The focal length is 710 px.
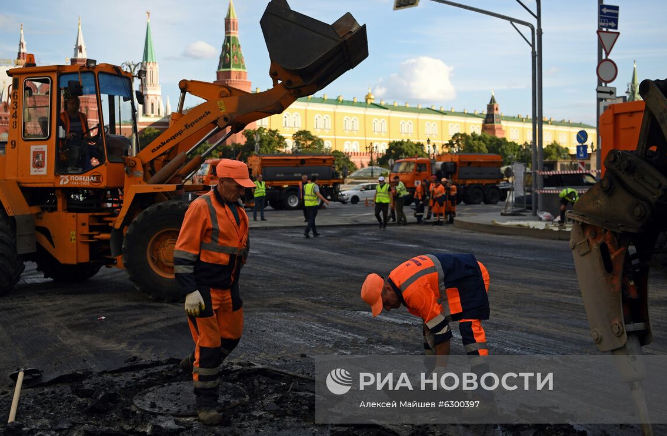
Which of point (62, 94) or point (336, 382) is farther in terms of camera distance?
point (62, 94)

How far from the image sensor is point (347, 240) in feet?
64.9

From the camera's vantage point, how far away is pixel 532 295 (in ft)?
33.4

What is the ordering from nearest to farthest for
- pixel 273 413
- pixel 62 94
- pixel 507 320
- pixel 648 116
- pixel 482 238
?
pixel 648 116, pixel 273 413, pixel 507 320, pixel 62 94, pixel 482 238

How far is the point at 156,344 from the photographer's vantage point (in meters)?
7.24

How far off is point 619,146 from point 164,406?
11.8 m

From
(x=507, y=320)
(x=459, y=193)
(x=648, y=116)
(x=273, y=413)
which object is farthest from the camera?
(x=459, y=193)

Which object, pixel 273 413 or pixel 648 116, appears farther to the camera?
pixel 273 413

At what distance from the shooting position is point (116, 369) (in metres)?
6.30

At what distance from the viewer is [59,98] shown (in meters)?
10.2

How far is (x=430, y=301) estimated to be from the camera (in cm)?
485

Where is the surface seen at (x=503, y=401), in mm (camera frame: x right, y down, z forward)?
(1256, 1357, 5288)

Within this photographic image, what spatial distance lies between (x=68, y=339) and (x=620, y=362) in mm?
5597

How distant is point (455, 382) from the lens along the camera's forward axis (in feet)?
17.7

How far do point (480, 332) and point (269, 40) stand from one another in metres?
5.64

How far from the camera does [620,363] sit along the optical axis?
170 inches

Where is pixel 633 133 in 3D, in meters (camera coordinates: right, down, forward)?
(5.79, -1.63, 13.83)

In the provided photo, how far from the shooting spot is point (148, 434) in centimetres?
469

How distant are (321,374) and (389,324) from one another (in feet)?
7.51

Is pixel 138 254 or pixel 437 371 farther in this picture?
pixel 138 254

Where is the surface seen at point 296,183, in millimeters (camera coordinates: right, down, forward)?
(-2128, -1958, 40266)

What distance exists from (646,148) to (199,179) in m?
15.0

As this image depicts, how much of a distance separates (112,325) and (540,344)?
4.77 m
